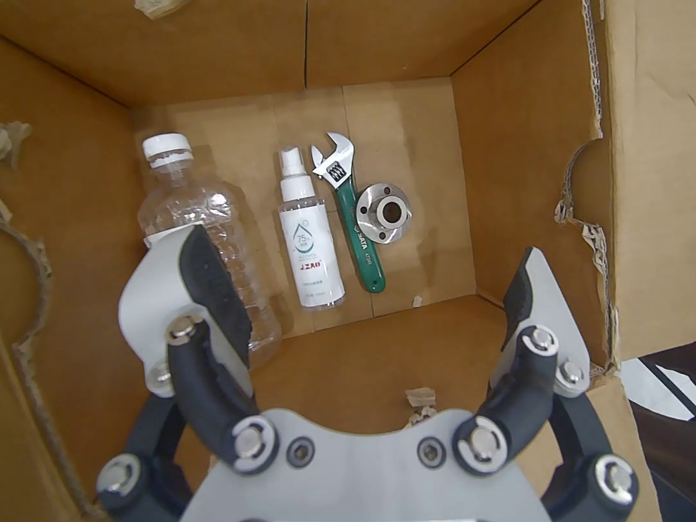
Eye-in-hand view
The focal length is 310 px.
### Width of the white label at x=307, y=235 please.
roughly 1.5 inches

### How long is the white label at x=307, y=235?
close to 3.3 inches

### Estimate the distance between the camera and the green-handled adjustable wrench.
Somewhere near 11.0 inches.

